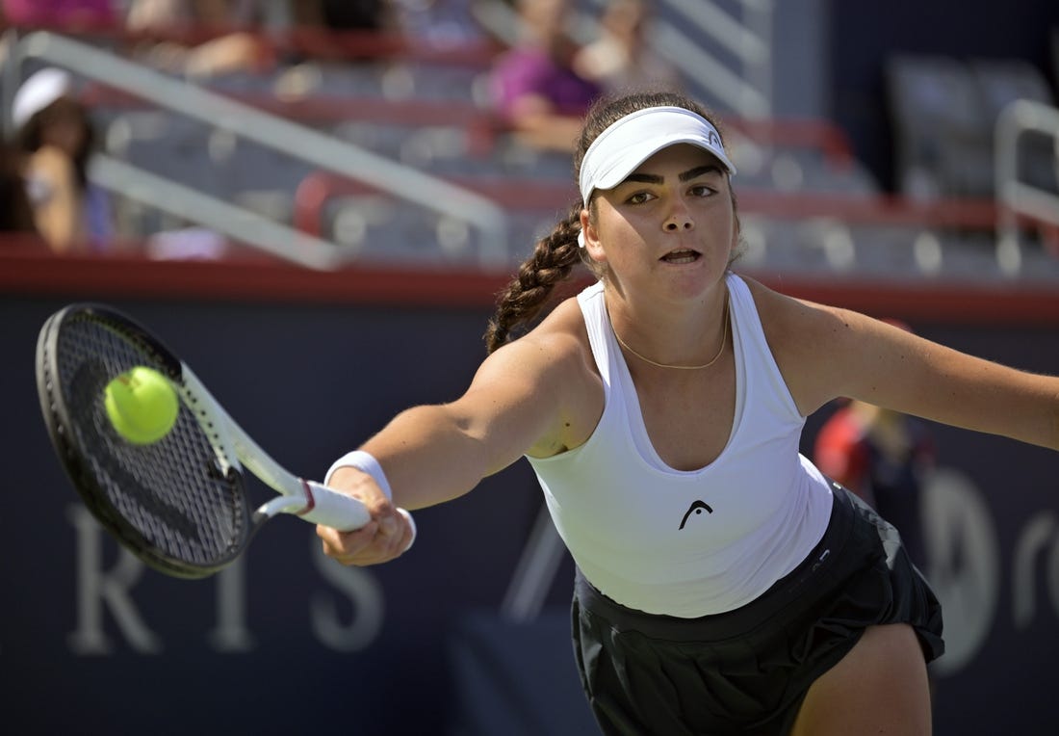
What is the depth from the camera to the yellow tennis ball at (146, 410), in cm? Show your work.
Opposite edges: (141, 365), (141, 445)
Real size across the line of sight ≈ 12.5 cm
Size in pixels = 445 - 365 = 80 px
Focal length ≈ 3190 px
Depth = focal length * real size / size in pixels = 3190 * 12.5 / 80 = 498.4 cm
